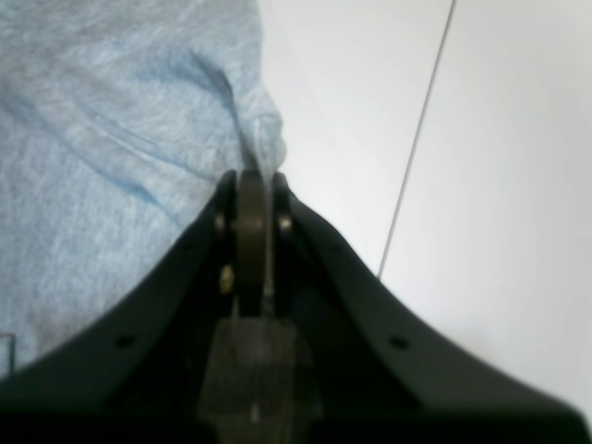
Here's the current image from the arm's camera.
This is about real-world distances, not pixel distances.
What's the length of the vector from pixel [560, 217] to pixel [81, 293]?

Approx. 8.7 inches

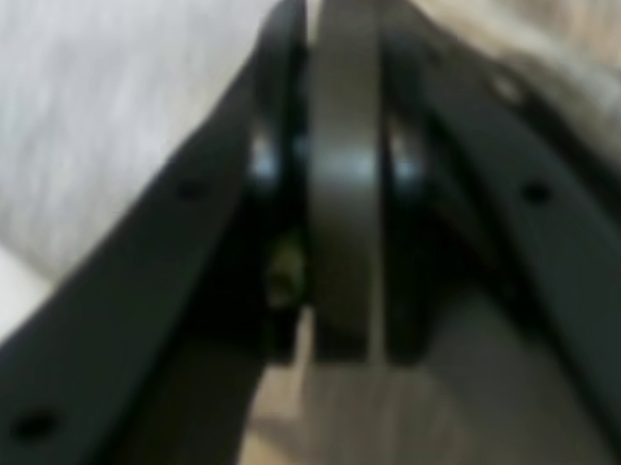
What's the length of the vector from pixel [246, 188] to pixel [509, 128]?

Approx. 1.2 inches

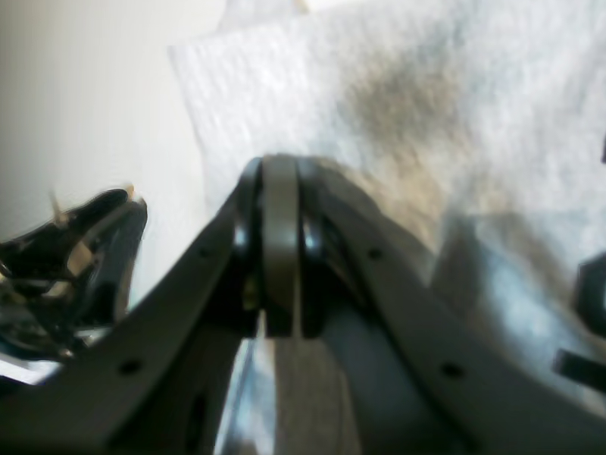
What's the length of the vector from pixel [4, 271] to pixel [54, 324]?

Approx. 1.8 inches

